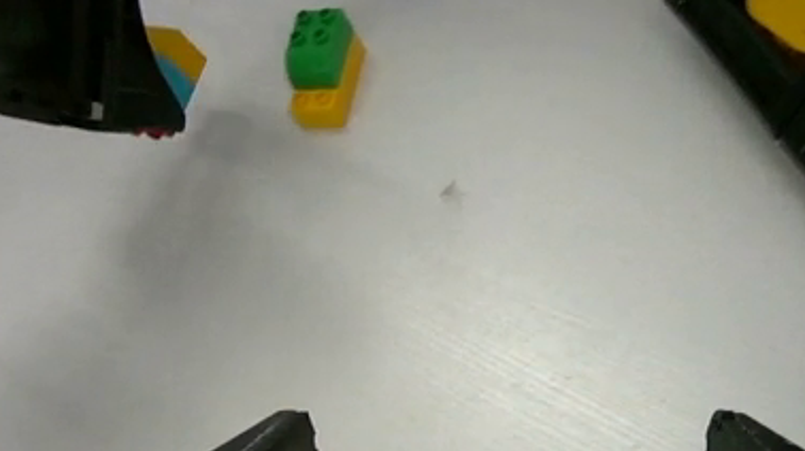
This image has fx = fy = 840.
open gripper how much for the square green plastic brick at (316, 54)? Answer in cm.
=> 3.5 cm.
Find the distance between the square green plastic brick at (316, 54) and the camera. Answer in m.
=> 0.513 m.
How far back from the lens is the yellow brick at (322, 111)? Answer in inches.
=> 20.5 in.
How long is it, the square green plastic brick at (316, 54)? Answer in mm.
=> 51 mm.
